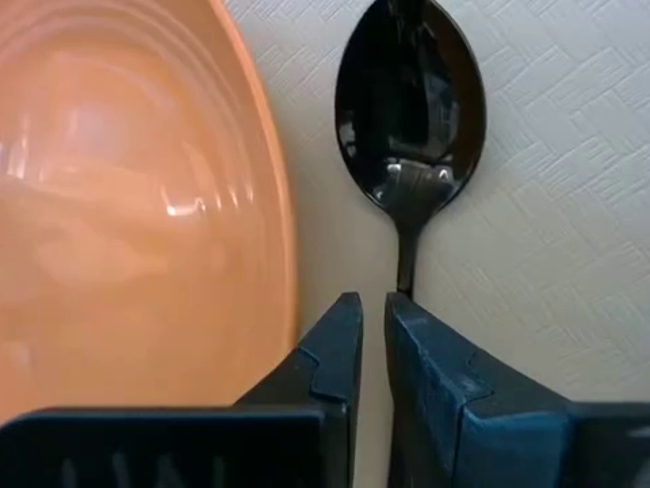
Question: Distance of point (x=454, y=199) from the lens?
(A) 118 millimetres
(B) 64 millimetres
Answer: A

Question: Is point (x=321, y=384) or is point (x=106, y=395) the farther one from the camera?
(A) point (x=106, y=395)
(B) point (x=321, y=384)
Answer: A

Question: What's the z-distance of point (x=347, y=141) from the camera?
(A) 120 millimetres
(B) 15 millimetres
(C) 30 millimetres
(D) 59 millimetres
Answer: A

Question: distance from camera to point (x=649, y=122)?
(A) 13 millimetres
(B) 26 millimetres
(C) 98 millimetres
(D) 50 millimetres
Answer: C

Question: What is the depth value of point (x=465, y=182)?
(A) 407 millimetres
(B) 214 millimetres
(C) 59 millimetres
(D) 112 millimetres
Answer: D

